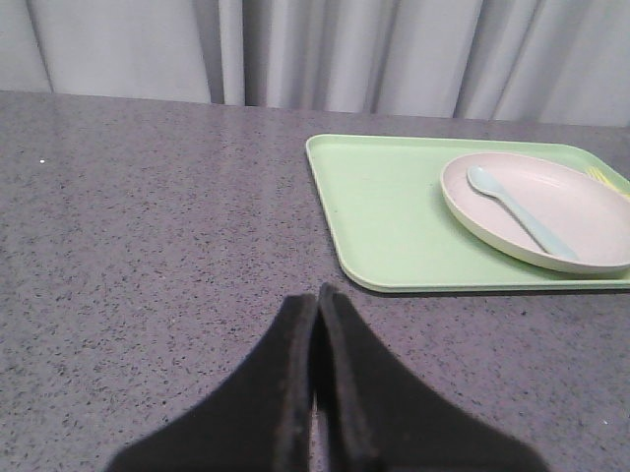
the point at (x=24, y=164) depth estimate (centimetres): 46.7
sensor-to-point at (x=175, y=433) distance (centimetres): 6.4
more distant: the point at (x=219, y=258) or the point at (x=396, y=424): point at (x=219, y=258)
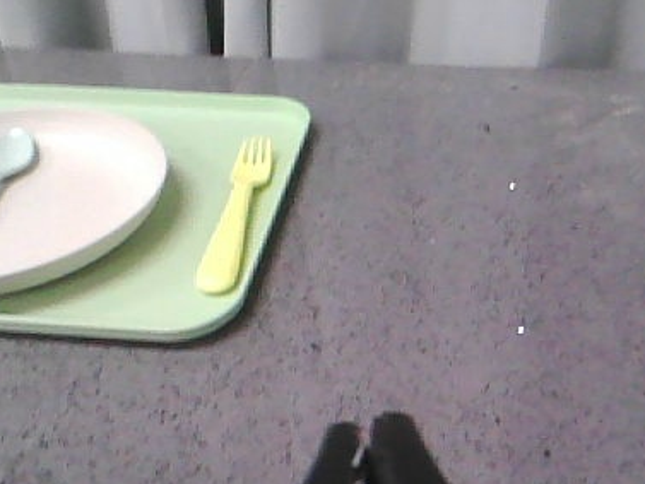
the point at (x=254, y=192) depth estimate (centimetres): 54.3
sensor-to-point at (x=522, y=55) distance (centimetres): 69.6
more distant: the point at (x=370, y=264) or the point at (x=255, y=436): point at (x=370, y=264)
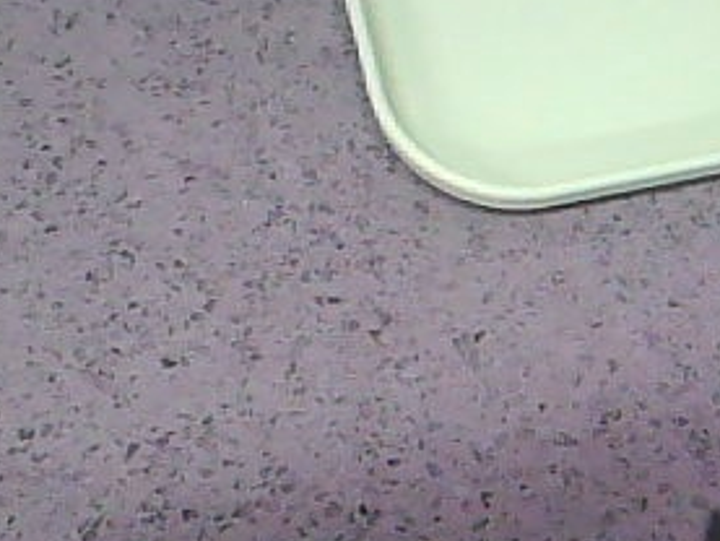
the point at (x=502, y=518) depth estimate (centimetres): 26.4
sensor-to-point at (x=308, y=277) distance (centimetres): 28.9
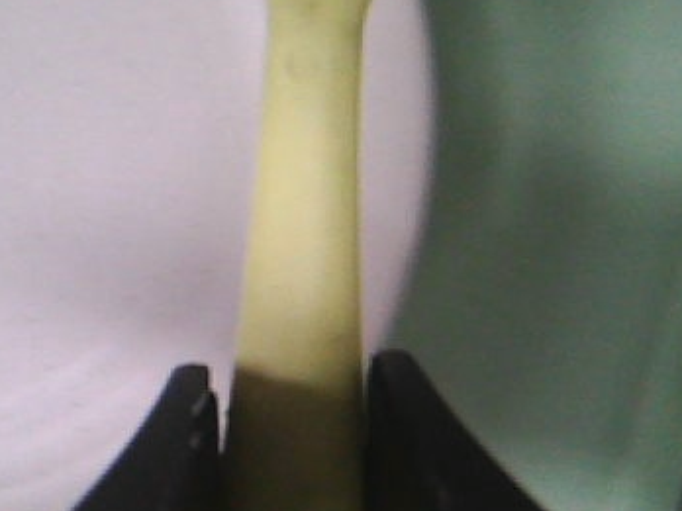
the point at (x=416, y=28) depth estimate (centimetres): 17.5
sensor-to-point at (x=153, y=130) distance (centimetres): 19.6
